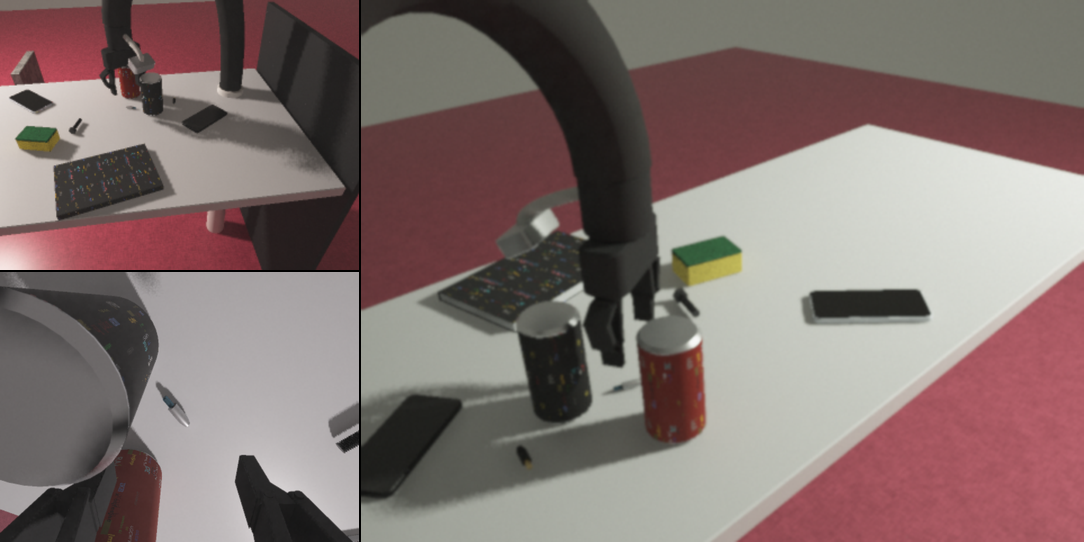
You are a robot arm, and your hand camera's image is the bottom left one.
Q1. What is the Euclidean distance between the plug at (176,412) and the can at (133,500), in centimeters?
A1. Around 7.8 centimeters.

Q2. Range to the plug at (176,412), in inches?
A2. Around 7.5 inches.

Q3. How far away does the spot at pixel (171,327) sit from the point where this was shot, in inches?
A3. Around 6.6 inches.

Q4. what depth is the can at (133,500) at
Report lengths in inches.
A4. Around 6.4 inches.

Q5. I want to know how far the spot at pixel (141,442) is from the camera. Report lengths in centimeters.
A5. Around 21.5 centimeters.

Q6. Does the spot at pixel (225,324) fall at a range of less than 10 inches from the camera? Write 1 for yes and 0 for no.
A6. 1

